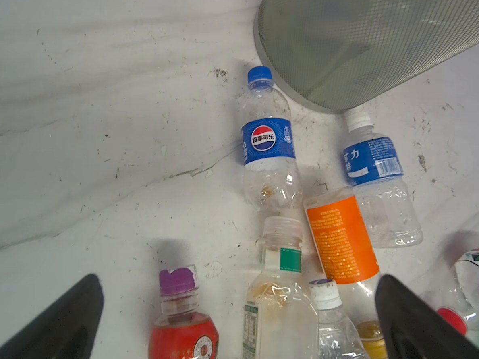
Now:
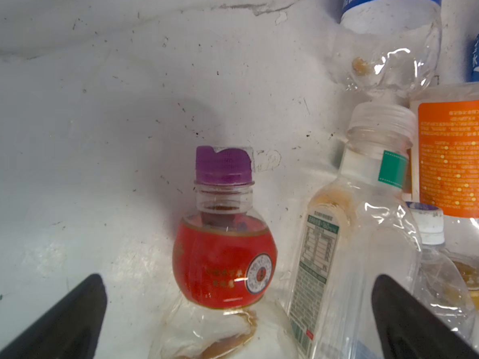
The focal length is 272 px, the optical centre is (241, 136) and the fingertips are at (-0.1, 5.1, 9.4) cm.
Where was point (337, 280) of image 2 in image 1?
[262, 348]
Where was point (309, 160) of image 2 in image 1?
[242, 263]
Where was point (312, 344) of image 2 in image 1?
out of view
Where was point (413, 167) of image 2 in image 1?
[312, 253]
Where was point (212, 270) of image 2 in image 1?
[173, 356]
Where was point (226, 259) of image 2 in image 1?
[181, 345]
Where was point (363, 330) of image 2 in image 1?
out of view
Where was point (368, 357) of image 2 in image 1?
out of view
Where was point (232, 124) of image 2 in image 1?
[185, 249]
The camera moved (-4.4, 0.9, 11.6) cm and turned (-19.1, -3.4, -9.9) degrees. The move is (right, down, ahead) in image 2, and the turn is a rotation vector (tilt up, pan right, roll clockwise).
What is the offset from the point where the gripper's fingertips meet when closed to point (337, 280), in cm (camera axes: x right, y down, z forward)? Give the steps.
In image 1: (262, 348)
Lens distortion: small
With the camera's turn undone = (262, 348) rotated by (19.1, 3.4, 9.9) degrees = (250, 231)
Shift in x = 250 - 337 = -87 px
Pixels from centre = 250 - 241 = 9 px
Depth = (focal length × move right - pixels from centre × move ahead) / shift = (272 × (-4.4) - 9 × 11.6) / (-87) = (-1196.8 - 104.4) / (-87) = -1301.2 / (-87) = 15.0 cm
Right of the camera ≈ 5.3 cm
Down from the camera ≈ 7.4 cm
Offset = (right, down, depth) - fingertips = (5.3, 7.4, 15.0) - (-0.1, 5.1, 9.4) = (5.4, 2.3, 5.6) cm
Would closing now pinch that exact spot? no
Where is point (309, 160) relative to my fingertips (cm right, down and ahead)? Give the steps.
In image 1: (242, 263)
Lens distortion: small
With the camera's turn undone = (242, 263) rotated by (19.1, 3.4, 9.9) degrees = (245, 164)
Shift in x = 245 - 309 = -64 px
Pixels from centre = 245 - 241 = 4 px
Depth = (focal length × move right - pixels from centre × move ahead) / shift = (272 × (-4.4) - 4 × 11.6) / (-64) = (-1196.8 - 46.4) / (-64) = -1243.2 / (-64) = 19.4 cm
Right of the camera = (x - centre x) × depth / focal length = (309 - 241) × 19.4 / 272 = 4.8 cm
Down from the camera = (y - centre y) × depth / focal length = (160 - 136) × 19.4 / 272 = 1.7 cm
Offset = (right, down, depth) - fingertips = (4.8, 1.7, 19.4) - (-0.1, 5.1, 9.4) = (4.9, -3.4, 10.0) cm
Would closing now pinch that exact spot? no
